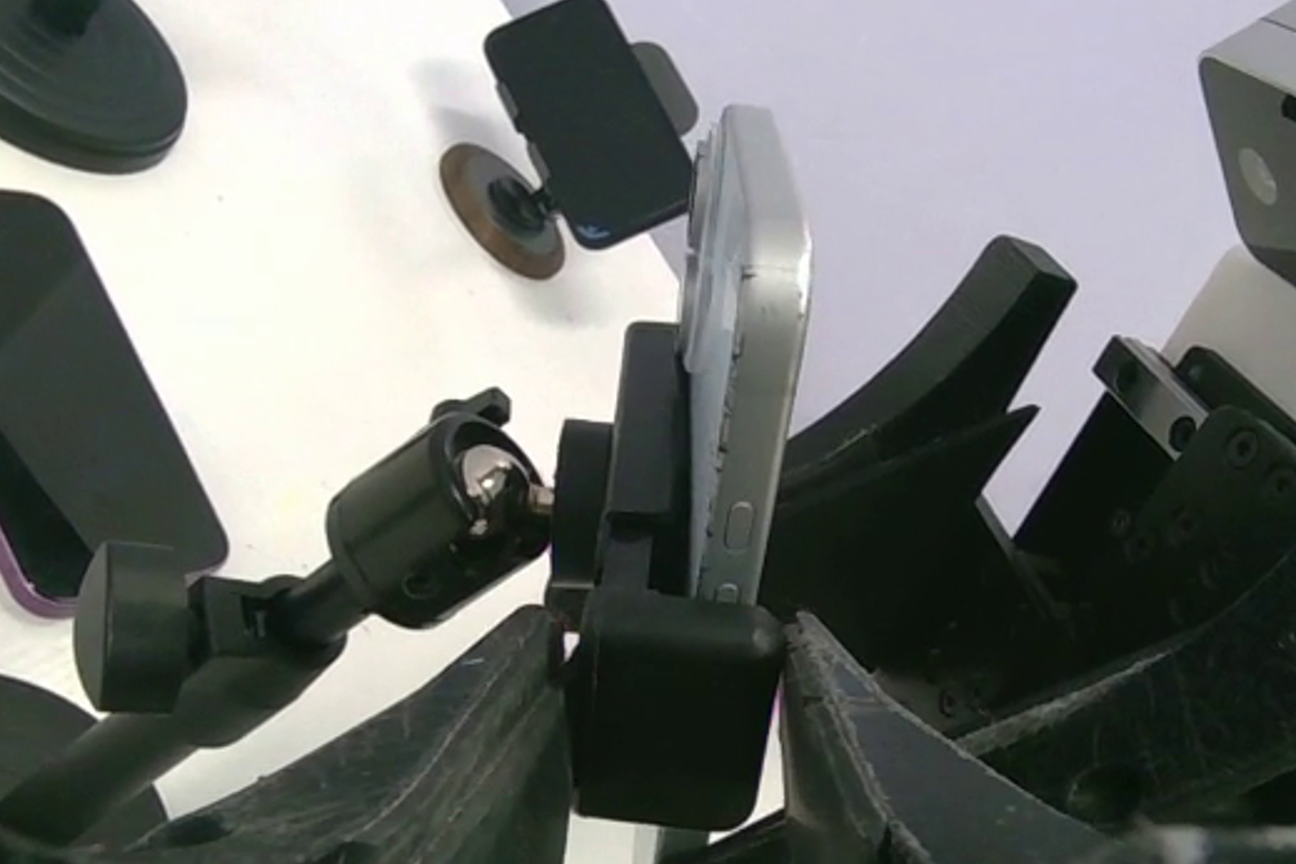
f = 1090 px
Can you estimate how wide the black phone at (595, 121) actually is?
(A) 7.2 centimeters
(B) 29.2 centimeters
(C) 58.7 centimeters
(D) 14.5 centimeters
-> (A)
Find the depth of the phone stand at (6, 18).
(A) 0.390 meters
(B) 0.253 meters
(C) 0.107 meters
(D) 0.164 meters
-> (A)
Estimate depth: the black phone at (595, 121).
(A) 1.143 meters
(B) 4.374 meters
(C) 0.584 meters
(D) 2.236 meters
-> (C)
